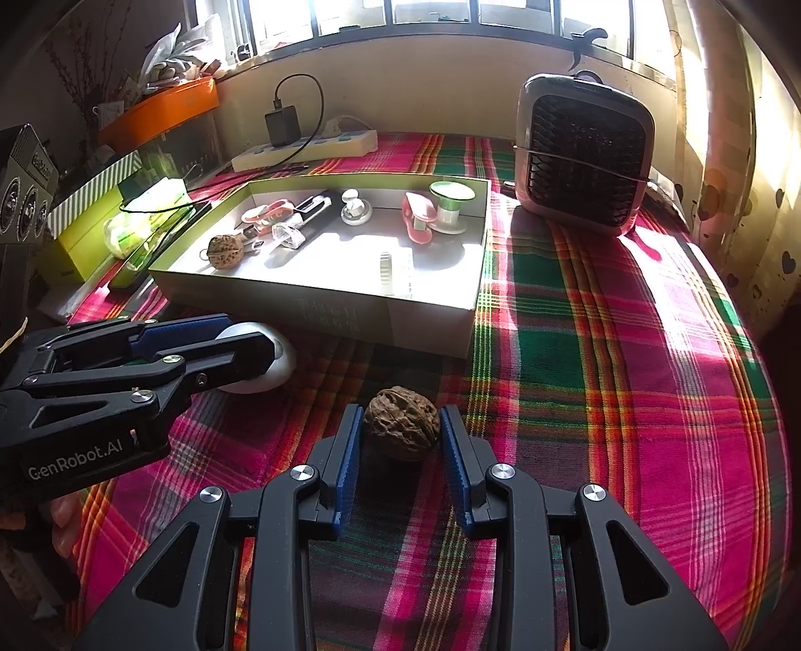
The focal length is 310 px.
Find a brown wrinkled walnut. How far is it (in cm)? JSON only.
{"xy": [401, 421], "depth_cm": 10.5}
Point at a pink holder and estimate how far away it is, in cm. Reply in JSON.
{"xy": [418, 209], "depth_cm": 20.6}
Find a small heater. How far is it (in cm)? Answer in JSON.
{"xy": [585, 136], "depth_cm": 16.4}
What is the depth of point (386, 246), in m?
0.22
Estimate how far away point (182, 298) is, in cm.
19.4
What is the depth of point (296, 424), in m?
0.14
